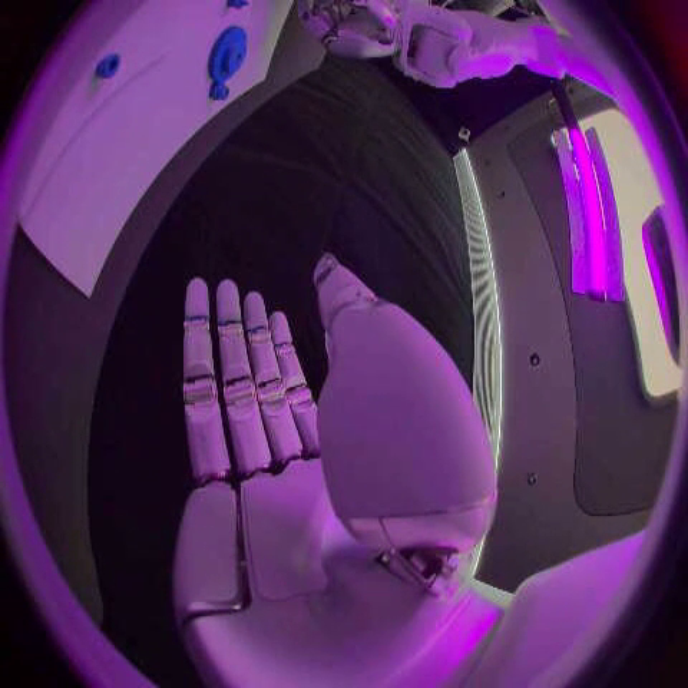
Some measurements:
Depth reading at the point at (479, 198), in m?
About 1.42 metres.
